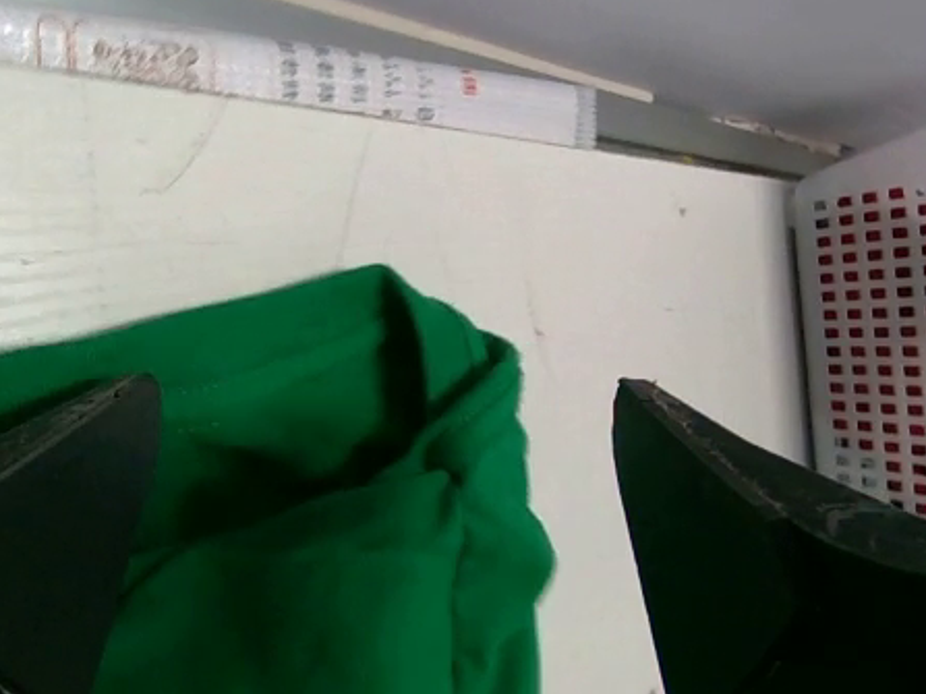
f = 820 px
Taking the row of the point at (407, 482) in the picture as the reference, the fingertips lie above it.
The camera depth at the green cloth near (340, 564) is 0.176 metres.
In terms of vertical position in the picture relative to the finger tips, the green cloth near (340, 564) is further down.
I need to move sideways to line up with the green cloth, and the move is 0.010 metres left.
